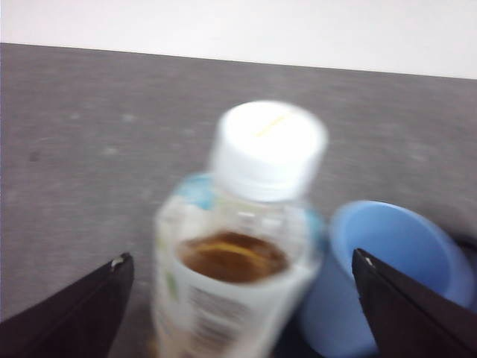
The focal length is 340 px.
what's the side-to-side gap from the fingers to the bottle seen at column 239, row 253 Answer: Left by 0.1 inches
